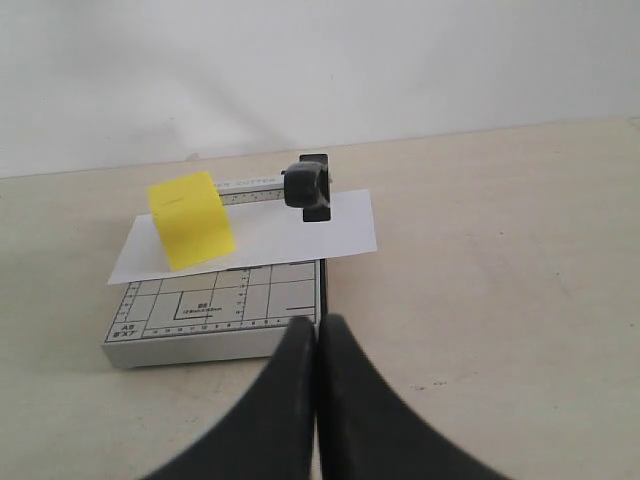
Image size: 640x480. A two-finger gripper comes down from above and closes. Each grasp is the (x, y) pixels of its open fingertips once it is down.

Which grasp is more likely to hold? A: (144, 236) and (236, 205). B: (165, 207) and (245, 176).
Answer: A

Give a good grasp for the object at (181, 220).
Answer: [[148, 233], [232, 206]]

